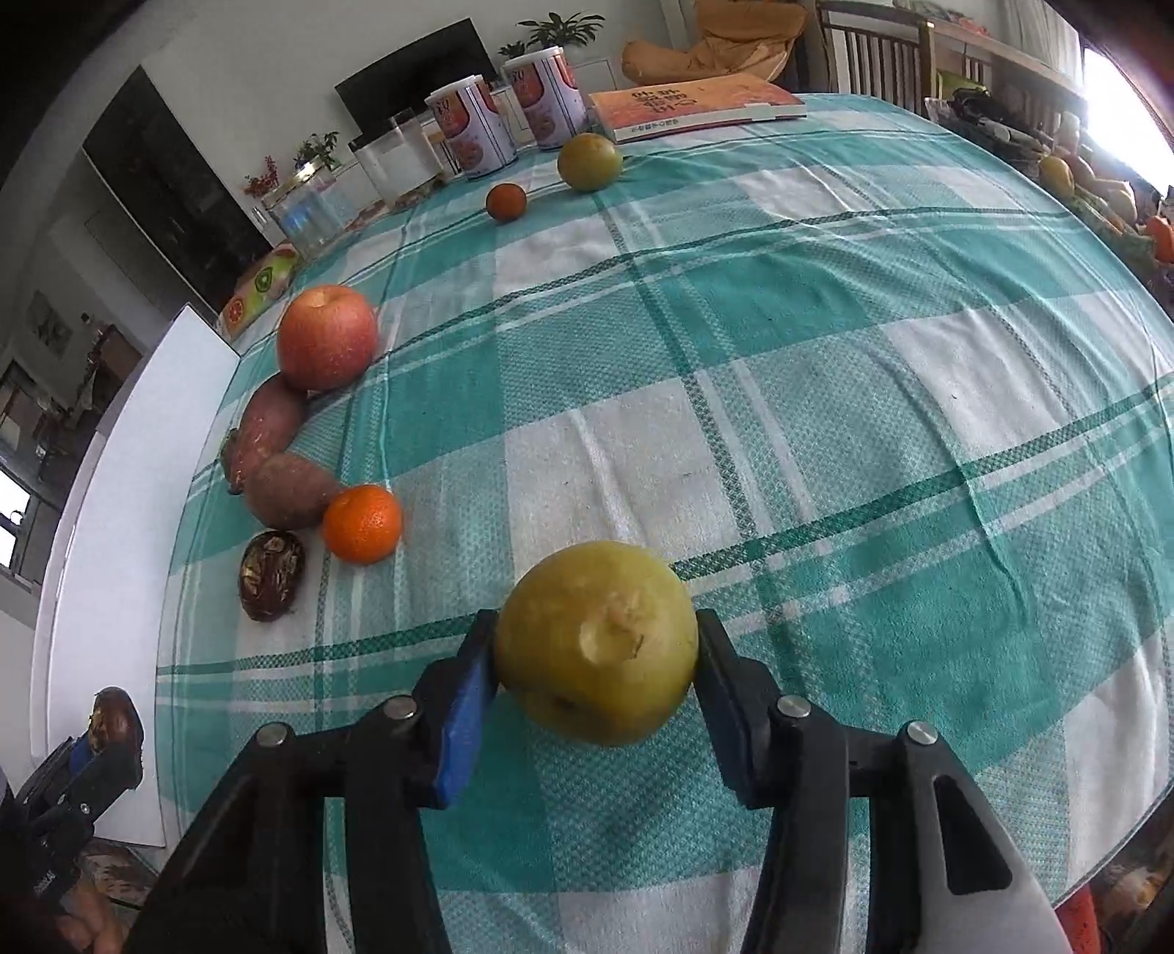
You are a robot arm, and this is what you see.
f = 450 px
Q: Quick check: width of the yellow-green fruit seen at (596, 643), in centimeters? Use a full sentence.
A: The physical width of the yellow-green fruit seen at (596, 643) comes out to 4.7 centimeters.
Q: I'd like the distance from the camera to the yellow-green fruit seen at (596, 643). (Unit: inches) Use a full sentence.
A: The yellow-green fruit seen at (596, 643) is at a depth of 3.5 inches.
